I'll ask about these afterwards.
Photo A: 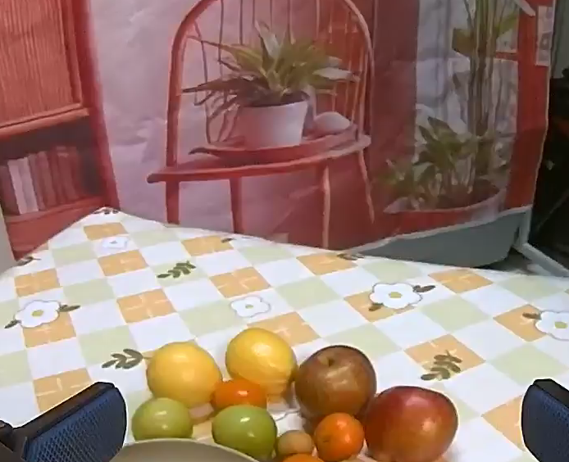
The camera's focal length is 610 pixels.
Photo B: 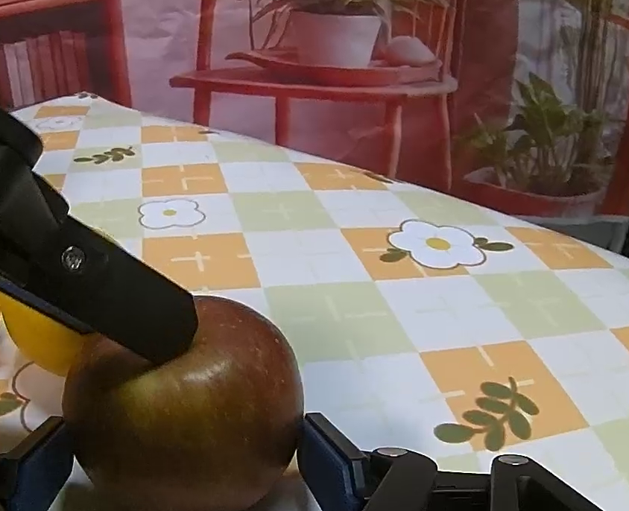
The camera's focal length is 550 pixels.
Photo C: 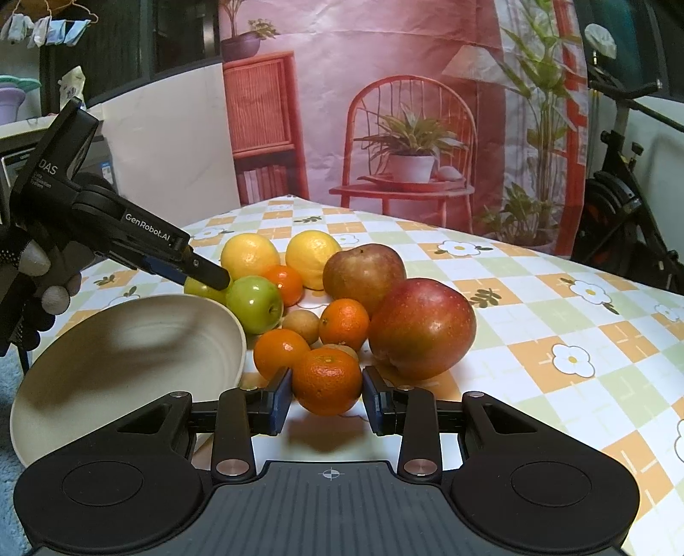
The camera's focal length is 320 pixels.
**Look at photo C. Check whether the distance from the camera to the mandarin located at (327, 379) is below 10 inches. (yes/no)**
yes

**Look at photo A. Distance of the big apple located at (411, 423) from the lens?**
Approximately 15.9 inches.

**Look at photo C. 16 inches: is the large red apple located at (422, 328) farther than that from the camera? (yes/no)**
no

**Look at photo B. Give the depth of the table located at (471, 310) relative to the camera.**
10.0 inches from the camera.

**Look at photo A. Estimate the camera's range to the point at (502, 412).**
Approximately 18.5 inches.

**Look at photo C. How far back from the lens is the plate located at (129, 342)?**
Somewhere near 9.3 inches.

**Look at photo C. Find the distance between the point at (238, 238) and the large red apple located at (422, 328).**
Looks like 8.4 inches.

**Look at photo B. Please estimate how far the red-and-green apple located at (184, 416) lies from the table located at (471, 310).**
Close to 7.0 inches.

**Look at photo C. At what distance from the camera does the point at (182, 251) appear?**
Estimated at 7.6 inches.

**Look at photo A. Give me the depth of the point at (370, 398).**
It's 18.0 inches away.

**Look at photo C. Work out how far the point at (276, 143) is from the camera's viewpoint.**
32.6 inches.

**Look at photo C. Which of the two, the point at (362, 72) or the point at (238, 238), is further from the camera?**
The point at (362, 72), by depth.

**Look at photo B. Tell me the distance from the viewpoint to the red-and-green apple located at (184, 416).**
Close to 4.4 inches.

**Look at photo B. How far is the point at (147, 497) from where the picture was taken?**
It's about 4.5 inches away.

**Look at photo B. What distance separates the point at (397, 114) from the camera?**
It's roughly 35.0 inches from the lens.

